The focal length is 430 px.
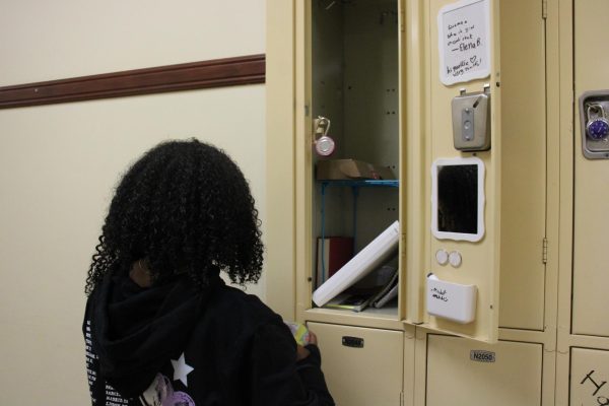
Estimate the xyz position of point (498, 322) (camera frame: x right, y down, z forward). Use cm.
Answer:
(47, 29, 104)

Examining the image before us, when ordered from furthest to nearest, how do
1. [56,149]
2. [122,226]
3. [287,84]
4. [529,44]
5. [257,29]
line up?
[56,149], [257,29], [287,84], [529,44], [122,226]

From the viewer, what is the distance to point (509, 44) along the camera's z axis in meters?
1.06

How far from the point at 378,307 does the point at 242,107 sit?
0.85 metres

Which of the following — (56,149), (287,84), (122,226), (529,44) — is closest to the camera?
(122,226)

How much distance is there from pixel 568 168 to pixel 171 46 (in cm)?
144

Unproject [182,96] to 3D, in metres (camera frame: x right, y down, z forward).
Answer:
(-0.47, -0.41, 1.67)

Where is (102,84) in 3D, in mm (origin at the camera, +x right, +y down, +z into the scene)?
(-845, -493, 1794)

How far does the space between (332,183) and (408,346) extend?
519mm

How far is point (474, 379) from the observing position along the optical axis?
1057 millimetres

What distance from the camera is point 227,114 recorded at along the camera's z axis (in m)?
1.60

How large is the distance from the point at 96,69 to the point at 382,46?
1.20m

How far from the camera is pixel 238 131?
5.22 ft

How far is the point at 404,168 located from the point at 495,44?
35cm

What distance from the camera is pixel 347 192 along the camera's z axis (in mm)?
1541

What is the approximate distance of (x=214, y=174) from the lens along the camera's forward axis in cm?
89

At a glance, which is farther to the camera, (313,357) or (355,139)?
(355,139)

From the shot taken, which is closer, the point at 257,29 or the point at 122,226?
the point at 122,226

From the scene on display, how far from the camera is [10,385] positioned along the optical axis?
2.05m

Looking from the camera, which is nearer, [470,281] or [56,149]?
[470,281]

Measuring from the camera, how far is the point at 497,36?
0.93 metres

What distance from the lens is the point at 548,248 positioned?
3.35ft

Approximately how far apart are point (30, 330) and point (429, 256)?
1883 mm
